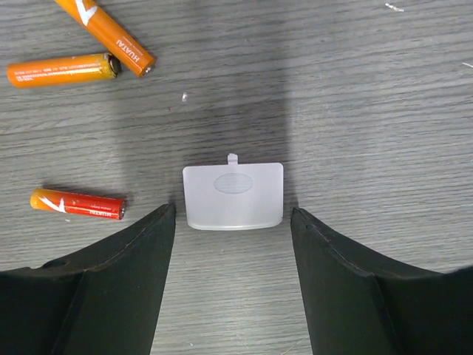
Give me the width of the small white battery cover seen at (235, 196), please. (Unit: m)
0.05
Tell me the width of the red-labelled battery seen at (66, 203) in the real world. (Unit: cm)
1
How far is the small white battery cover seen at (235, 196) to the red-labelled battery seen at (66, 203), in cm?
8
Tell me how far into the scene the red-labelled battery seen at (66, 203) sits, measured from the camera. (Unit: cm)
14
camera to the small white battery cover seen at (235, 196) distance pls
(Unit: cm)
14
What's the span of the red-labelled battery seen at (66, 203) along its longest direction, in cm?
4
